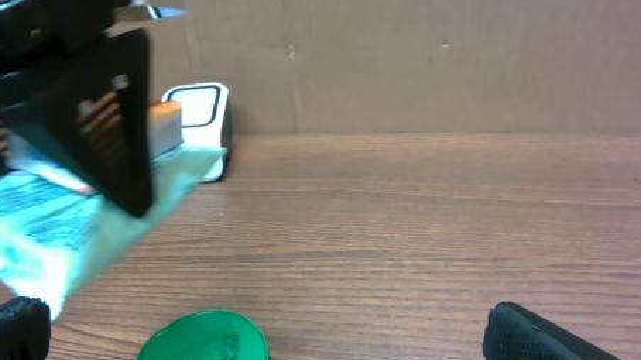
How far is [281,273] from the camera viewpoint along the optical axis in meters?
0.390

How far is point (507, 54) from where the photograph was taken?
55.1 centimetres

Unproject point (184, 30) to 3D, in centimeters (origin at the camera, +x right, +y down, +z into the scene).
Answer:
(-18.9, -20.8, 60.8)

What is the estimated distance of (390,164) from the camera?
546 millimetres

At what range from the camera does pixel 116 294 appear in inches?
14.87

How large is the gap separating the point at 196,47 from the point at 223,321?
47.5 cm

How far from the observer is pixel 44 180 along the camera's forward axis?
0.175 metres

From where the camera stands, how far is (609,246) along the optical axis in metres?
0.399

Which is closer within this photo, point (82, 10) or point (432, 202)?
point (82, 10)

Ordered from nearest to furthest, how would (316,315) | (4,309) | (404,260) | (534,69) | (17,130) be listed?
(4,309), (17,130), (316,315), (404,260), (534,69)

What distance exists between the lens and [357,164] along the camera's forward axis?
0.552 meters

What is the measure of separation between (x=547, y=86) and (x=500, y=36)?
8.3 cm

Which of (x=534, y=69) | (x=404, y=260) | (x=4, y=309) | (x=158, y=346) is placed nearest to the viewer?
(x=4, y=309)

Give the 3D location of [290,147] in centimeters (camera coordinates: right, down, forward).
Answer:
(-4.2, -4.4, 61.1)

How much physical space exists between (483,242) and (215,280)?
9.13 inches

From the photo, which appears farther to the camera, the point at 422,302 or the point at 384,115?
the point at 384,115

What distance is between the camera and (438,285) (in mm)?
368

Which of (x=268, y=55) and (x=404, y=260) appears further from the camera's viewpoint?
(x=268, y=55)

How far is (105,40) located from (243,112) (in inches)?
19.36

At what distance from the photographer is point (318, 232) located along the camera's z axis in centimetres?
43.9

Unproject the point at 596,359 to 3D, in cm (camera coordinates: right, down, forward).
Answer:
(4.0, 2.6, 7.4)

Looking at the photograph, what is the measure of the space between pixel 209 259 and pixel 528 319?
14.05 inches

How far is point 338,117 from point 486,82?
0.187 m
